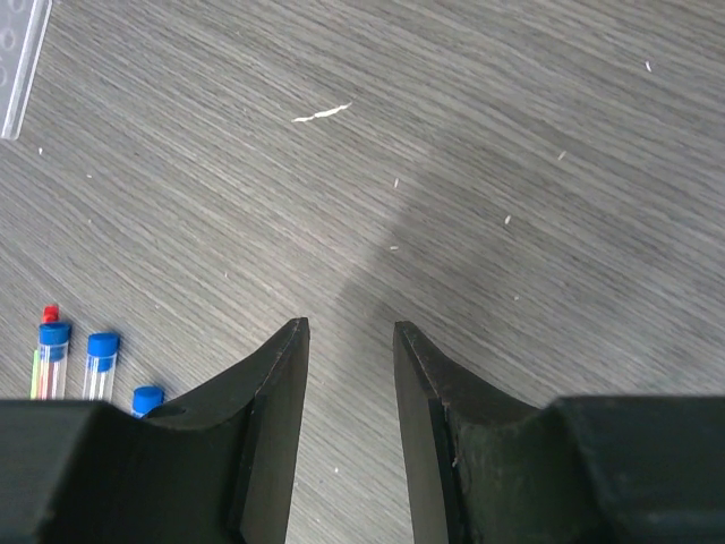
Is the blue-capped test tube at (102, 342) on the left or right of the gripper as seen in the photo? left
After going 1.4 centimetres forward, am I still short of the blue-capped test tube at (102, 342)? Yes.
